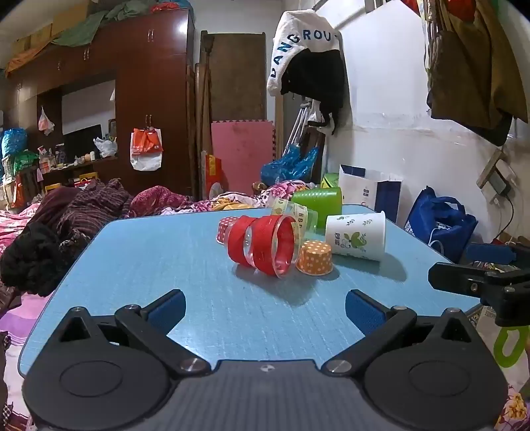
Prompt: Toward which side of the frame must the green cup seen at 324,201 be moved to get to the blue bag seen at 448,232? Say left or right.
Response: Right

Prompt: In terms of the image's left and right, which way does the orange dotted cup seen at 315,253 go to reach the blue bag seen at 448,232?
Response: Right

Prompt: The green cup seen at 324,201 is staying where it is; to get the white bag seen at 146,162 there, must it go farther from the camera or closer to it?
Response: Closer

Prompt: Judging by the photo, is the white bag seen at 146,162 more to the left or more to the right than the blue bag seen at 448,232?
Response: Left

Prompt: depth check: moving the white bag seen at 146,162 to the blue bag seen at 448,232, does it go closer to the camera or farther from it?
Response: Closer

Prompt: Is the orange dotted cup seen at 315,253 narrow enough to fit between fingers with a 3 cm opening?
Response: Nope

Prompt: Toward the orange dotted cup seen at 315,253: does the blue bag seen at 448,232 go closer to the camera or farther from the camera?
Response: Closer

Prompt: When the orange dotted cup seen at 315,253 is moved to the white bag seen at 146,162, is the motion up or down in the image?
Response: Up

